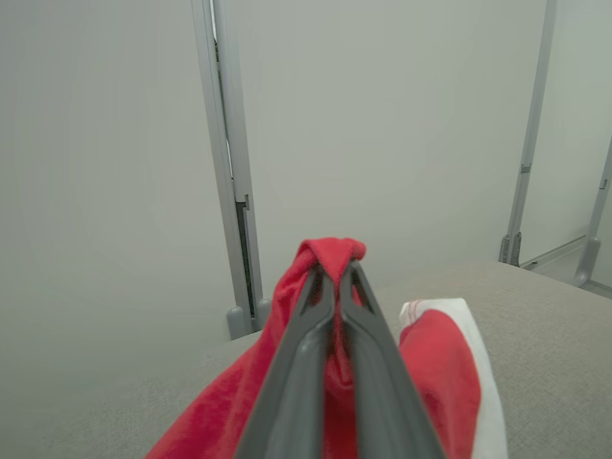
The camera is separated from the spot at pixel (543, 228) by 1.132 metres.
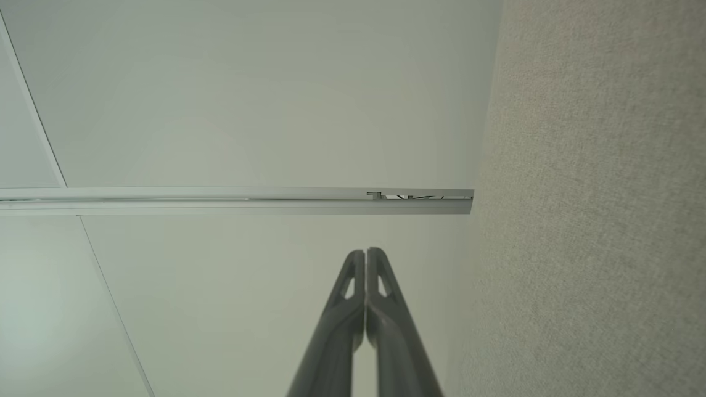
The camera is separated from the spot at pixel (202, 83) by 0.679 metres.
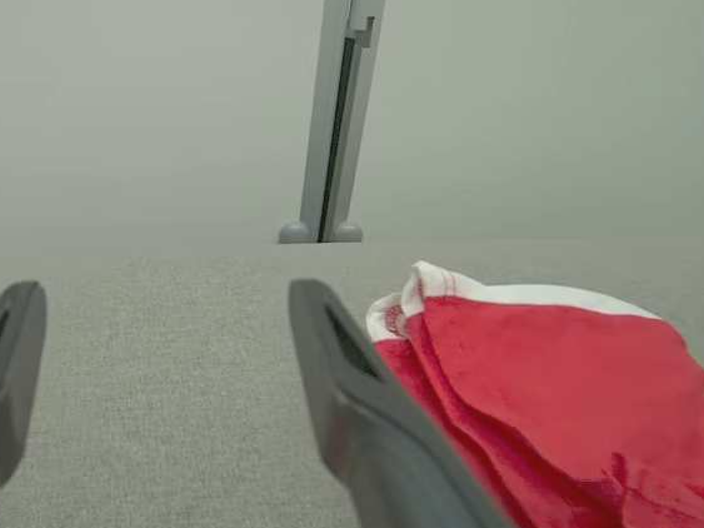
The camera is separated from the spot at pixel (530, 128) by 0.885 metres.
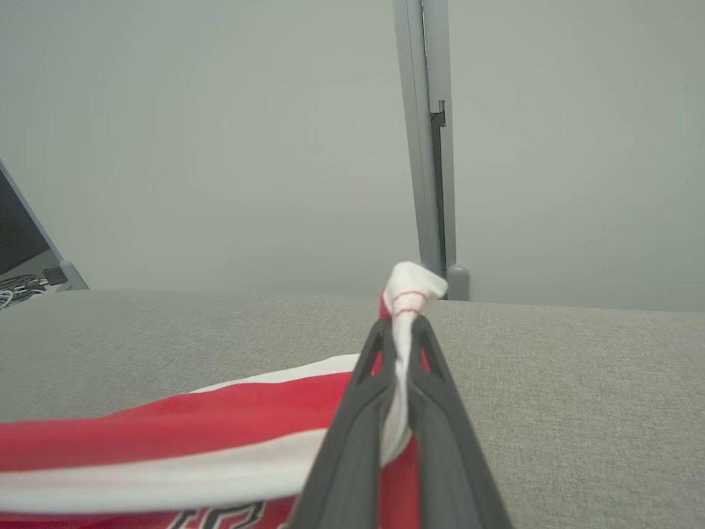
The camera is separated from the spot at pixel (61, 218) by 0.968 metres.
